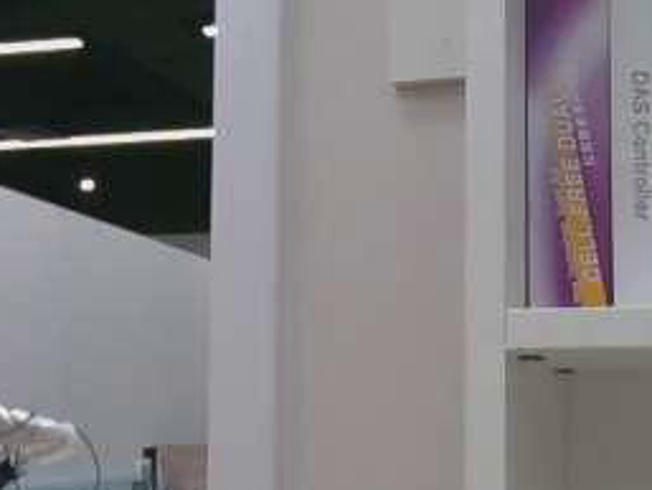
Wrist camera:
Operator: Tell me if the surface at (24,374) is nearer to the camera than 3000 millimetres. (yes/no)
Robot: no
Operator: Distance between the surface at (196,455) and the surface at (356,41) please
(in millimeters) Just the number.
Robot: 3837
Operator: Estimate depth: the surface at (402,29). (in millimeters) Just the number.
Robot: 738
Operator: How far back from the surface at (480,387) is the surface at (196,455) along the optical axis (millimeters)? Just the number.
Robot: 3962
Operator: does the surface at (254,74) sit closer to the lens than the surface at (183,148) does
(yes/no)
Robot: yes
Operator: How far does the surface at (356,41) lie from the point of view of this shot (millimeters)? Just the number.
Robot: 754
Operator: Distance from the surface at (480,387) to the surface at (254,74) (millimeters)? Just the number.
Robot: 393
Operator: Any idea how far the surface at (183,148) is from the surface at (24,374) (millimeters)? Just the number.
Robot: 2698
